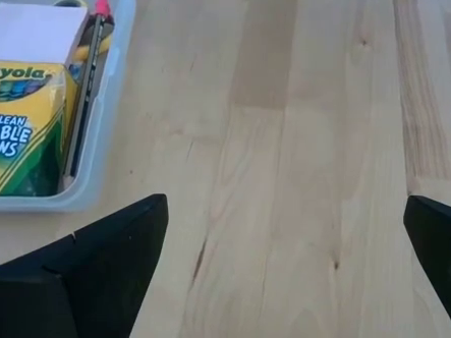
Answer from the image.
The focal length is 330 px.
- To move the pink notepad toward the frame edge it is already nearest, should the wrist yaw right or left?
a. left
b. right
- b
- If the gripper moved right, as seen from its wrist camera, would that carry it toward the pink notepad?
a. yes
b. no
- b
